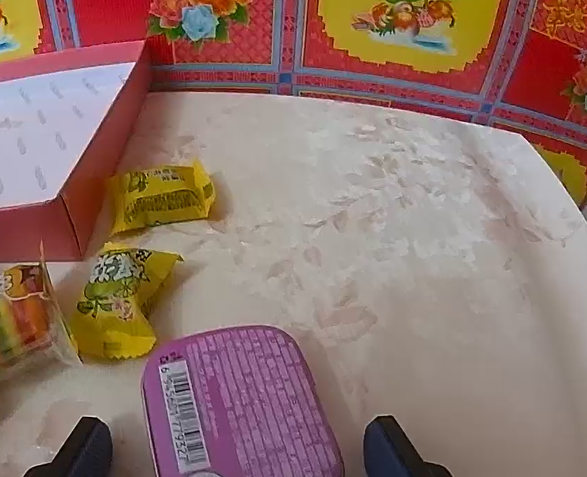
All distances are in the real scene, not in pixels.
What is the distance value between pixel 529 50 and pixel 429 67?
77mm

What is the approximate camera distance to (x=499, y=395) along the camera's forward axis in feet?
0.414

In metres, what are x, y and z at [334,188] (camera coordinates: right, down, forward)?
(0.019, -0.024, 0.202)

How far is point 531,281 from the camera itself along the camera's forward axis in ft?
0.539

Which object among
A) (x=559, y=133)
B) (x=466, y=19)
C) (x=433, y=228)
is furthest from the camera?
(x=559, y=133)

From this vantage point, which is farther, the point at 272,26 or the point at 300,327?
the point at 272,26

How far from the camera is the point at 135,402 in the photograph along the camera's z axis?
4.61 inches

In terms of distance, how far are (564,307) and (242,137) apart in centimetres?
18.1

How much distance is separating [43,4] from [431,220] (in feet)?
0.887

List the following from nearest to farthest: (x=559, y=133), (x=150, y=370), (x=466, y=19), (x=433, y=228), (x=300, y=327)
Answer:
(x=150, y=370), (x=300, y=327), (x=433, y=228), (x=466, y=19), (x=559, y=133)

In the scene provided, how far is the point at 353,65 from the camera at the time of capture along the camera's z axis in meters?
0.270

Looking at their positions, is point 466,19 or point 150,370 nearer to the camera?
point 150,370

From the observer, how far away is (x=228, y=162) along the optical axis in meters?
0.212

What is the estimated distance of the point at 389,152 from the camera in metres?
0.229

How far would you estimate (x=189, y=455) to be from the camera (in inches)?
3.63

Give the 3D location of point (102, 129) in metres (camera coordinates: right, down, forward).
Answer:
(-0.081, -0.050, 0.172)

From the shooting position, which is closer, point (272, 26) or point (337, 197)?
point (337, 197)

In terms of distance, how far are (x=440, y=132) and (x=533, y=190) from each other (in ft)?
0.221

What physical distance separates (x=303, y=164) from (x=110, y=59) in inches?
6.18

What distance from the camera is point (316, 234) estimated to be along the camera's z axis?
0.178 metres

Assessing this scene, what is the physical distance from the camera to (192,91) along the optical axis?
28.0 centimetres

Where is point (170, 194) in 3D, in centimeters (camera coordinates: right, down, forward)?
(-4.9, -1.9, 16.8)
